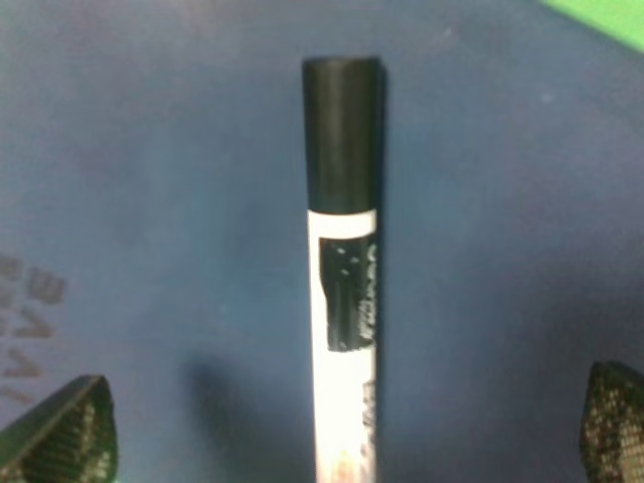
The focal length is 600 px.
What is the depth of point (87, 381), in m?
0.11
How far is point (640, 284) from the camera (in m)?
0.15
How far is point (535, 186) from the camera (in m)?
0.14
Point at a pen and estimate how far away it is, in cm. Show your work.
Location: (342, 262)
Endpoints: (310, 270), (376, 270)
Span in the image = 376 - 310 = 66 px
Physical span: about 1.5 cm
Distance = focal length * physical span / span in the image = 600 * 1.5 / 66 = 13.6 cm
